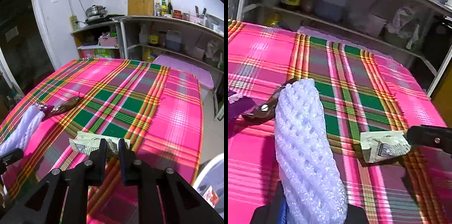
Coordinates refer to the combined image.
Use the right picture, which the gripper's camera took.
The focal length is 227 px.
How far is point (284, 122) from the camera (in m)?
0.13
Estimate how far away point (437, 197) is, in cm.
20.8
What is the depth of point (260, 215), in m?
0.09
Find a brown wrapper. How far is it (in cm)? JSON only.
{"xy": [264, 110], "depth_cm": 21.8}
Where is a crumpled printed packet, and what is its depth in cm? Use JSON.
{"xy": [381, 147], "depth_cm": 20.7}
